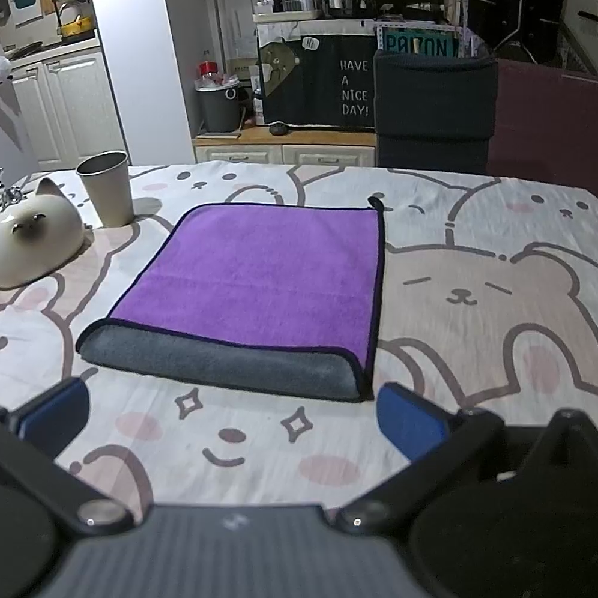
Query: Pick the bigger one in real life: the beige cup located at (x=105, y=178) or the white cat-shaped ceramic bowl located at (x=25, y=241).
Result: white cat-shaped ceramic bowl
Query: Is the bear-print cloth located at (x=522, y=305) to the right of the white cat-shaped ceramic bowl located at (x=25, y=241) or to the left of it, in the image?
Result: right
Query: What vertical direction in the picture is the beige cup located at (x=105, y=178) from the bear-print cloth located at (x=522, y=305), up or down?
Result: up
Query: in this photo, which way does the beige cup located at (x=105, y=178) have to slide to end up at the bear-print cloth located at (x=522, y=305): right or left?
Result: right
